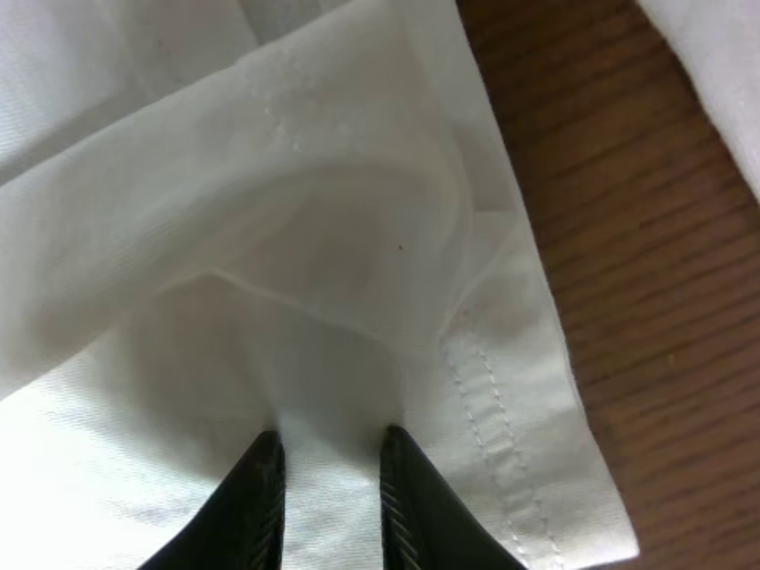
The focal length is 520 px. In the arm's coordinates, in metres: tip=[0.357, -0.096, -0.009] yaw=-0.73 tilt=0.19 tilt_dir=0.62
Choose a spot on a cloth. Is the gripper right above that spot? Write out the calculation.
Cloth: pixel (186, 282)
Spot straight below the gripper: (329, 464)
Error right in the image ≈ -0.024 m
Error up in the image ≈ 0.036 m
Image right, in the arm's axes = (cos(yaw), sin(yaw)) = (cos(-0.73), sin(-0.73)) = (0.745, -0.667)
Image up, in the arm's axes = (-sin(yaw), cos(yaw)) = (0.667, 0.745)
Move = error right × image right + error up × image up = -0.024 × (0.745, -0.667) + 0.036 × (0.667, 0.745) = (0.006, 0.043) m
Target = tip + move = (0.357, -0.096) + (0.006, 0.043) = (0.363, -0.053) m
Length of the move = √(0.006² + 0.043²) = 0.043 m
Lined up (within 0.02 m)? 0.043 ≥ 0.02, so no
